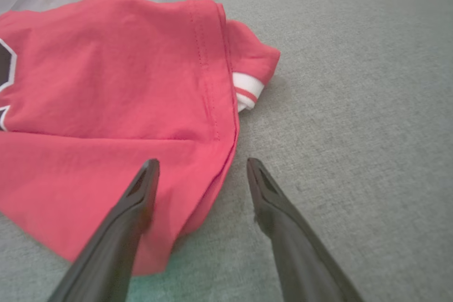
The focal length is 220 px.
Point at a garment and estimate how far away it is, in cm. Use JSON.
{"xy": [105, 87], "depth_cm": 13.8}
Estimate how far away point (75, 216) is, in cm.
10.4
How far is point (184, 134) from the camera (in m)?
0.133
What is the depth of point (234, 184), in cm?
12.0
